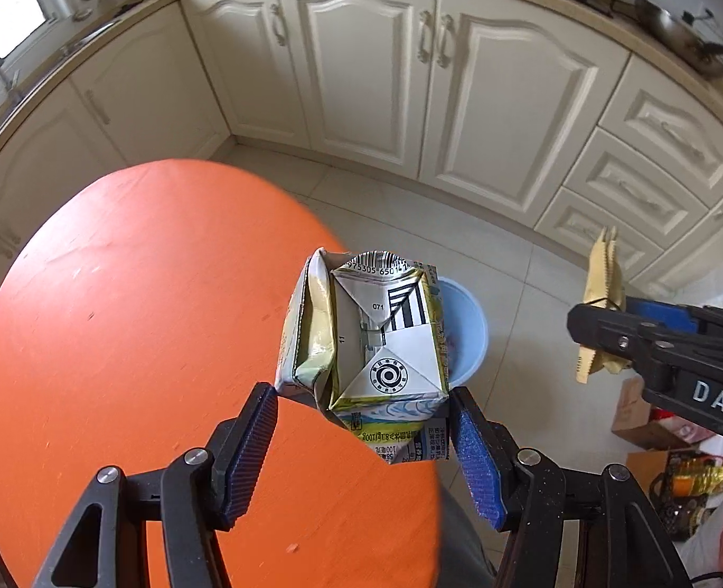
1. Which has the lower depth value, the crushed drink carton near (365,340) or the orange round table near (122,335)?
The crushed drink carton.
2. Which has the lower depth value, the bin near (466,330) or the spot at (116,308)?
The spot at (116,308).
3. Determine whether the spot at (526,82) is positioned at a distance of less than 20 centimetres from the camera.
No.
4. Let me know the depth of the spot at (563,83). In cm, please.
Approx. 50.5 centimetres.
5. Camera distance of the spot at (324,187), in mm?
Approx. 1130 millimetres.
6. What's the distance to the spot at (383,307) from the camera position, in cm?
Approx. 10.7 centimetres.
